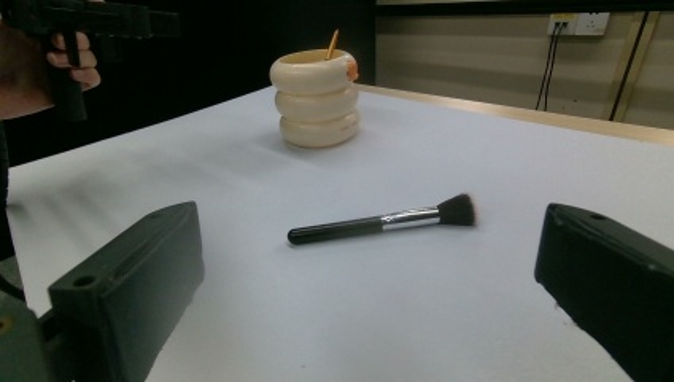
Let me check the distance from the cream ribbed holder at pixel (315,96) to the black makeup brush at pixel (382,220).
18.0 centimetres

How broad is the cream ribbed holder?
9.5 centimetres

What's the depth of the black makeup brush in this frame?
26.9 centimetres

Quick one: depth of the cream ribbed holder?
38.2 centimetres

